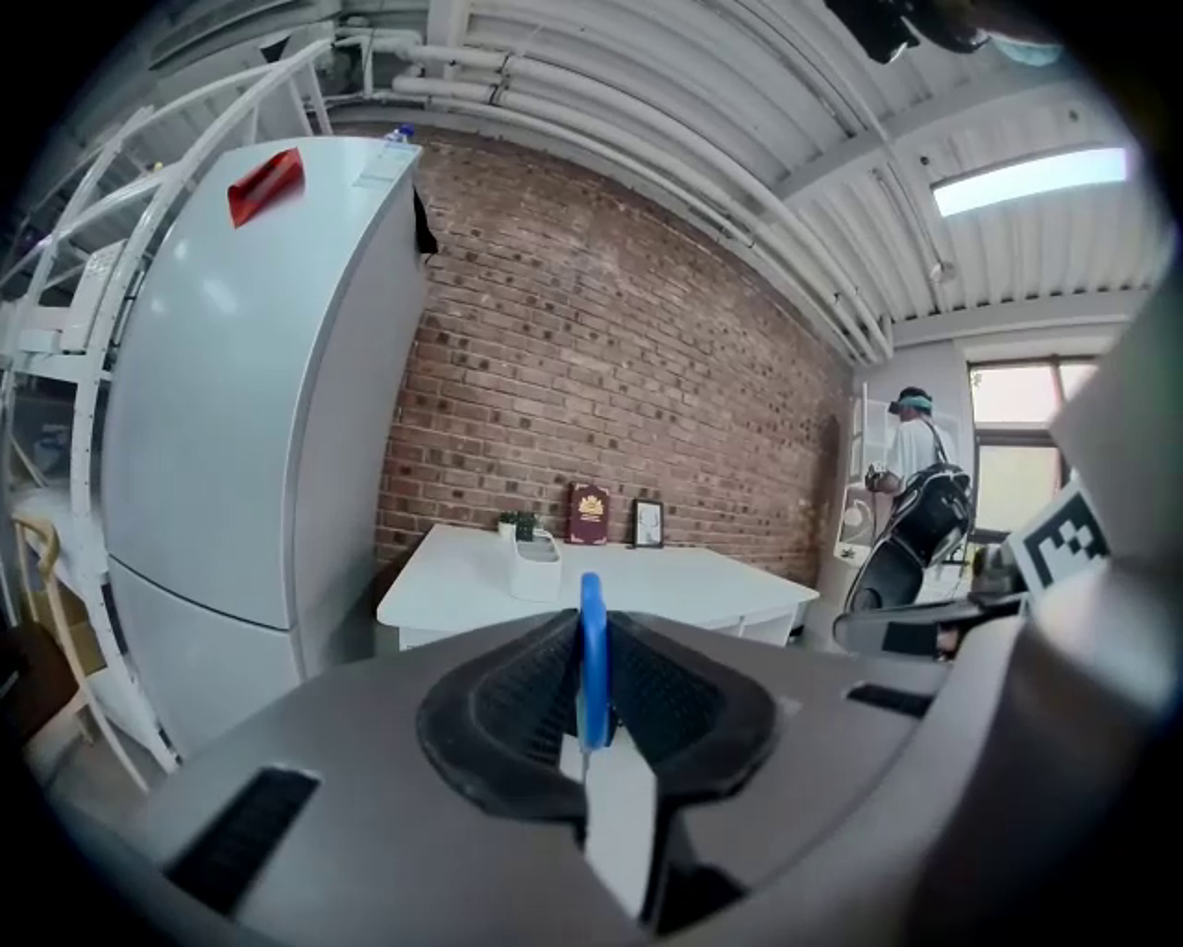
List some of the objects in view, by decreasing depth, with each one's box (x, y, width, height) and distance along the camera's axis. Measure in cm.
black picture frame: [632, 498, 33, 51], 117.0 cm
dark red book: [567, 483, 43, 61], 104.8 cm
small potted plant: [497, 510, 21, 32], 92.7 cm
white container: [510, 529, 52, 74], 51.6 cm

